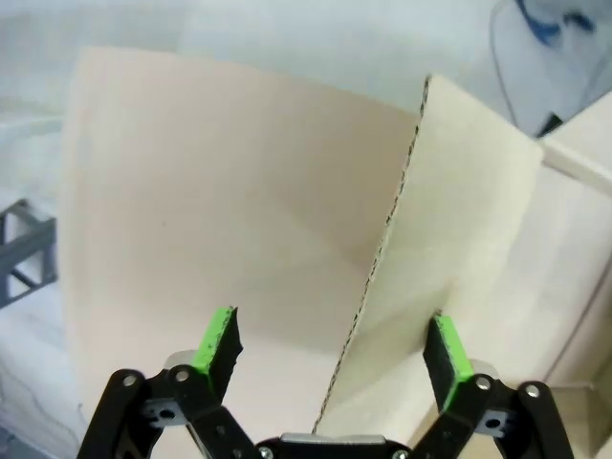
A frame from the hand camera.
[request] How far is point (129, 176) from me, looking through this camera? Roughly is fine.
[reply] 28 centimetres
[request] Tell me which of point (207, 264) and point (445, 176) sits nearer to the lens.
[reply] Point (445, 176)
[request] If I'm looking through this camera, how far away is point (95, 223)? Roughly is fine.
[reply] 29 centimetres
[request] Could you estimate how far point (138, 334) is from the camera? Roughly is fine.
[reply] 33 centimetres
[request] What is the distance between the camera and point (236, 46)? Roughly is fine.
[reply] 28 centimetres
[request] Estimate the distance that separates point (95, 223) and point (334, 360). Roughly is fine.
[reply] 27 centimetres
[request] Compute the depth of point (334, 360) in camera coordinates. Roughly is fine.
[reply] 33 centimetres
